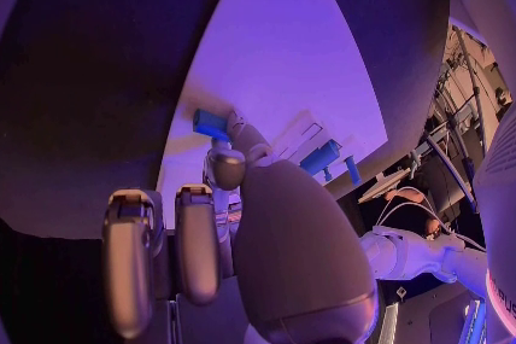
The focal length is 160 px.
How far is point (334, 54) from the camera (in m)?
0.10
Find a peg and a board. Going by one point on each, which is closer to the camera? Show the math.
Peg: at (210, 122), depth ≈ 11.3 cm
Board: at (276, 47), depth ≈ 9.0 cm
Compare the depths: 9.0 < 11.3
Closer: board
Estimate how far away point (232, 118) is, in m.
0.12
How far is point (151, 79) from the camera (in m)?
0.08
